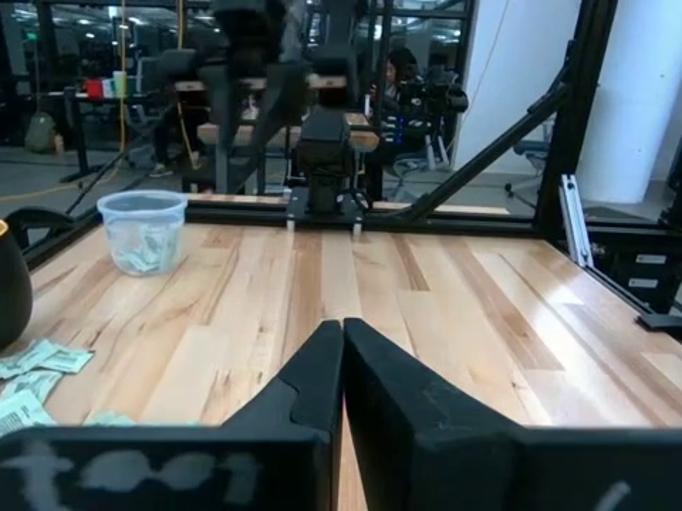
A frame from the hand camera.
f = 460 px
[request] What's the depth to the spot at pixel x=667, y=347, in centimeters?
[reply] 50.0 cm
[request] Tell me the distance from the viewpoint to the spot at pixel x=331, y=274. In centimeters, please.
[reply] 60.3 cm
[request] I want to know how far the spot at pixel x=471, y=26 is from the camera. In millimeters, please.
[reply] 4338 mm
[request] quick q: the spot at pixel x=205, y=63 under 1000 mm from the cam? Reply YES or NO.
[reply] YES
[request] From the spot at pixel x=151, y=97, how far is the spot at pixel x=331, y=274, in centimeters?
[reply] 347.2 cm
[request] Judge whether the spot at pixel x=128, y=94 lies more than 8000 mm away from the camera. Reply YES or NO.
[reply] NO
